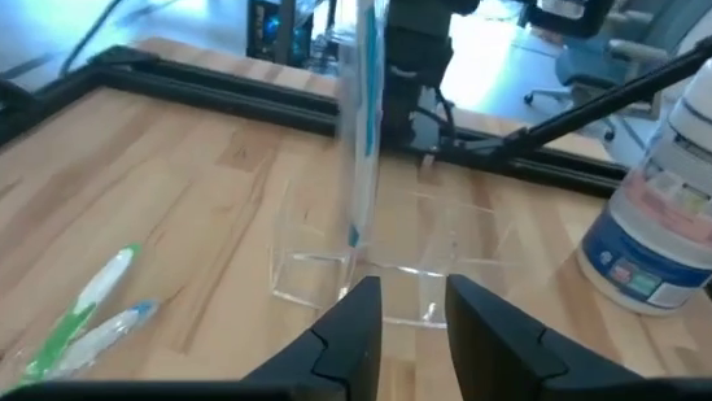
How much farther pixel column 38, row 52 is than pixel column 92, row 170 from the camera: 76 inches.
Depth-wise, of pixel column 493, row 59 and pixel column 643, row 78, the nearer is pixel column 643, row 78.
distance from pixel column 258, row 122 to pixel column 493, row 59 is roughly 142 inches
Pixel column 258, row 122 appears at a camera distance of 21 inches.
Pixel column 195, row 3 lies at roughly 137 inches from the camera.
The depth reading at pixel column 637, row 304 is 15 inches.
